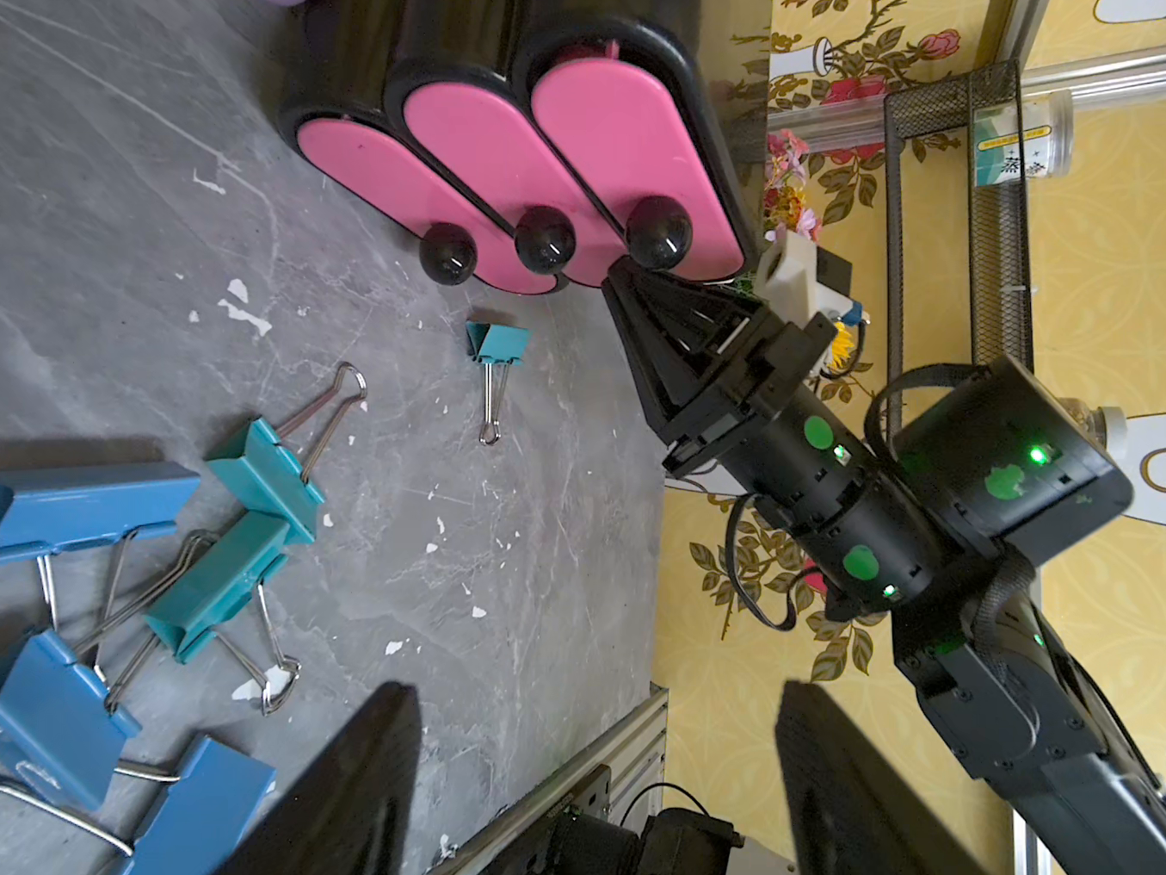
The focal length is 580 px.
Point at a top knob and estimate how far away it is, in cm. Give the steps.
Location: (657, 233)
Endpoints: (624, 232), (692, 232)
Size in the image = 692 - 624 = 68 px
True size ≈ 3.0 cm
Depth = focal length · true size / size in the image = 580 · 3.0 / 68 = 25.6 cm
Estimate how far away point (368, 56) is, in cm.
23.0
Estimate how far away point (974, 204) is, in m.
0.650
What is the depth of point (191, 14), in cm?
22.1
